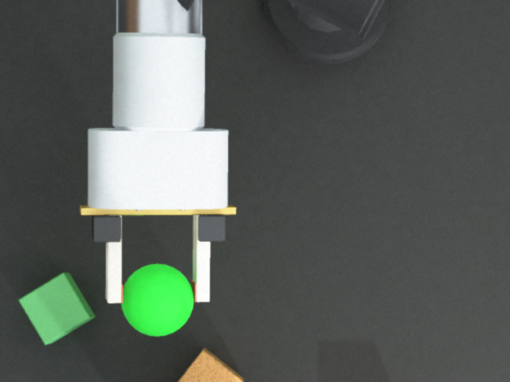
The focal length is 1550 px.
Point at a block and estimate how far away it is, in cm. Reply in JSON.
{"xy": [56, 308], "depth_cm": 130.0}
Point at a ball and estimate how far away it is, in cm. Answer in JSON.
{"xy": [157, 300], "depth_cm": 119.0}
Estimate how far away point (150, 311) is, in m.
1.191
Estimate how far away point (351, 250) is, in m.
1.347
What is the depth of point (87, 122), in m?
1.355
